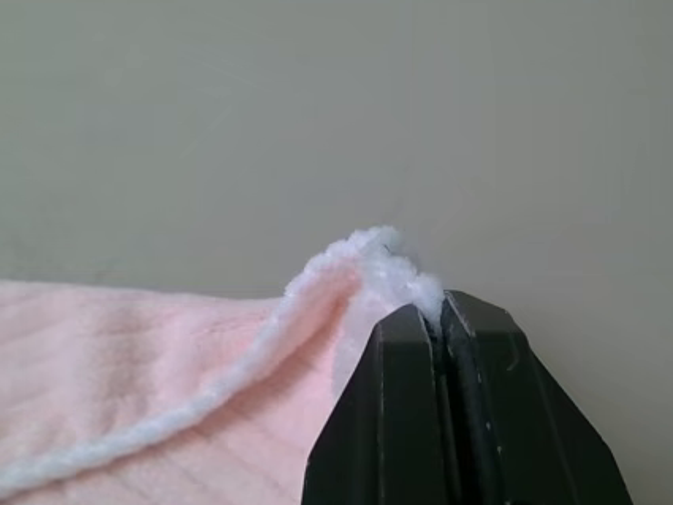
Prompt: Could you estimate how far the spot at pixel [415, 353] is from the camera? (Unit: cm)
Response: Estimated at 7.3 cm.

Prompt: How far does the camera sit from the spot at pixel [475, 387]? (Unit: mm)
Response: Roughly 69 mm.

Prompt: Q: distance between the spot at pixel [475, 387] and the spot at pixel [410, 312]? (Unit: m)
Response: Just about 0.021 m.

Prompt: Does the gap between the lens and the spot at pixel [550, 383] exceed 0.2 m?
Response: no

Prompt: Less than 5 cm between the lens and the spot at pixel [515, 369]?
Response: no

